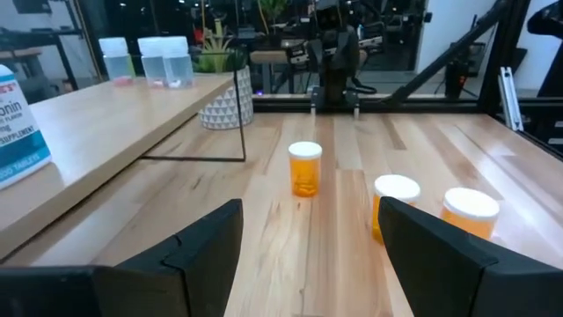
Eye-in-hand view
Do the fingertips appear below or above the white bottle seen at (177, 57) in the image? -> In the image, the fingertips are below the white bottle seen at (177, 57).
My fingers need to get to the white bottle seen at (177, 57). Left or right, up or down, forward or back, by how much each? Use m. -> Estimate: 0.146m to the left, 0.057m up and 0.283m forward.
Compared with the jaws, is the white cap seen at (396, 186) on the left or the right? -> Right, no doubt.
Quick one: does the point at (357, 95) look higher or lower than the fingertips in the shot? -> The point at (357, 95) is higher in the shot.
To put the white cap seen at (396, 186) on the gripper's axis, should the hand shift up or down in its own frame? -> In the gripper frame, pointing straight at the white cap seen at (396, 186) requires the gripper to move down.
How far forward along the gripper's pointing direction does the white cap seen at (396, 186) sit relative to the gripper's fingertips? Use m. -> Still 0.170m.
